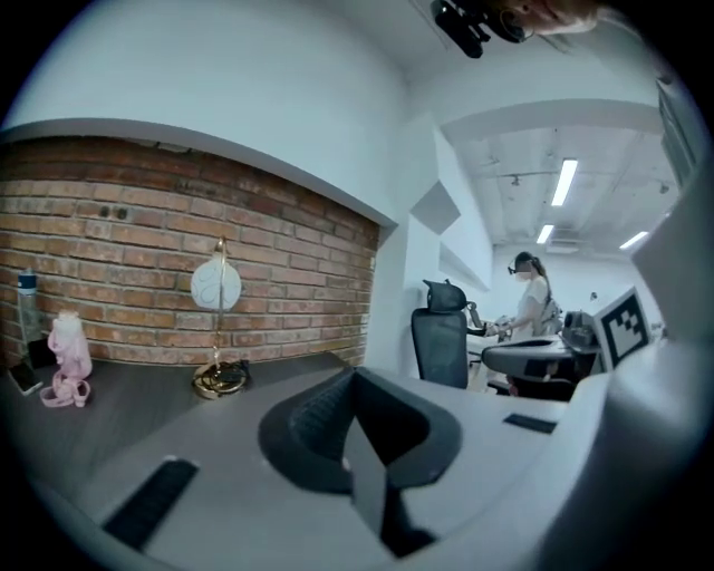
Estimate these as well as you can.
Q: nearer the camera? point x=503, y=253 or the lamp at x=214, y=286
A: The lamp at x=214, y=286.
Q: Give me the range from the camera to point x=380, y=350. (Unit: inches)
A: 33.0in.
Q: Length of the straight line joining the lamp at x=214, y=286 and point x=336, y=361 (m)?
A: 0.515m.
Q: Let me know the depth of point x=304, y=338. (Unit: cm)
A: 66.1cm.
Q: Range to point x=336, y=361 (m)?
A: 0.651m.
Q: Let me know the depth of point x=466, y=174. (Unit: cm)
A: 204.0cm.
